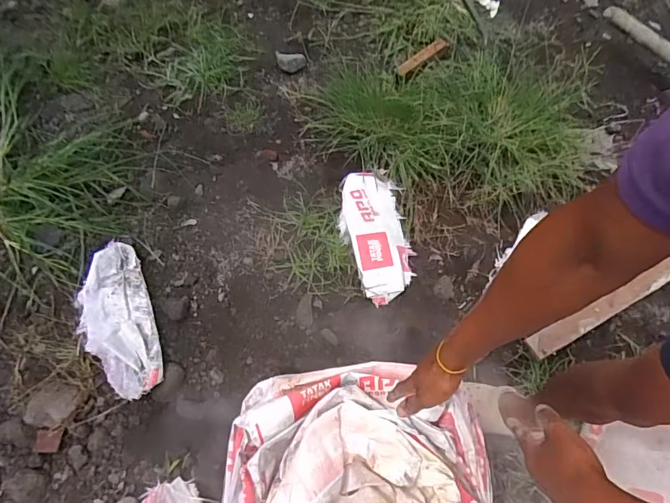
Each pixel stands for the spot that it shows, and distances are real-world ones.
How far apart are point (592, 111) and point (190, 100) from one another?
1.263 metres

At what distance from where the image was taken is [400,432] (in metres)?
0.749

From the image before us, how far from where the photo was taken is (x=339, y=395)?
2.602 feet

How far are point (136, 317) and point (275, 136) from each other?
0.663 m

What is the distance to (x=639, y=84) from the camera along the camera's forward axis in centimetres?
145.9

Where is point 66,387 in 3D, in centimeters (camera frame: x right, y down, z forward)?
(-61.1, 31.0, 99.9)

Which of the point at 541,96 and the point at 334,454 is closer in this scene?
the point at 334,454

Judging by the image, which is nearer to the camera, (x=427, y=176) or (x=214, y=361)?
(x=214, y=361)

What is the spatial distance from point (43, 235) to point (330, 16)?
3.899 ft

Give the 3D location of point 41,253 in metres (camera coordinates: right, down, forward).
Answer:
(-0.734, 0.006, 1.097)

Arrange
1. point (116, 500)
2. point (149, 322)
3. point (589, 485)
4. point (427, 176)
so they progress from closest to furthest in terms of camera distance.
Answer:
point (589, 485) → point (116, 500) → point (149, 322) → point (427, 176)

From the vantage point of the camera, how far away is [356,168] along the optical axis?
1299mm

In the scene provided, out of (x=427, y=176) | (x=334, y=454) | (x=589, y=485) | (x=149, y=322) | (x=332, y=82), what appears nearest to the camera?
(x=589, y=485)

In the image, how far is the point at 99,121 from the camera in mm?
1322

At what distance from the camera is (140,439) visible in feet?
3.244

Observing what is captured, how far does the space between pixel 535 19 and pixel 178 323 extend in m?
1.554

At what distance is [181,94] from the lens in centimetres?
138.0

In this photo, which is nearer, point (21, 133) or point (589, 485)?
point (589, 485)

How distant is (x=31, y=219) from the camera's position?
3.704 feet

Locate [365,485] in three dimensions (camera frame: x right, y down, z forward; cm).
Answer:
(5.2, 40.7, 76.3)

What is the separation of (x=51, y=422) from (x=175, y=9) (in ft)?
4.388

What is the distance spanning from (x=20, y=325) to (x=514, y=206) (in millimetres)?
1329

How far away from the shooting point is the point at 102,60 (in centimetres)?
143.5
